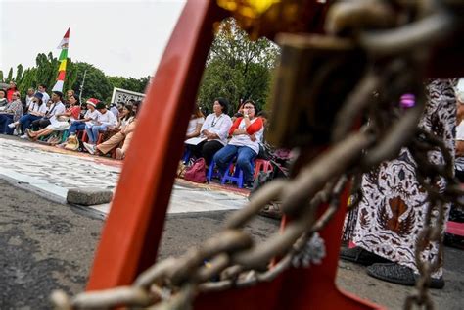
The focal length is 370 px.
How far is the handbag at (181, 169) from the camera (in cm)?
537.3
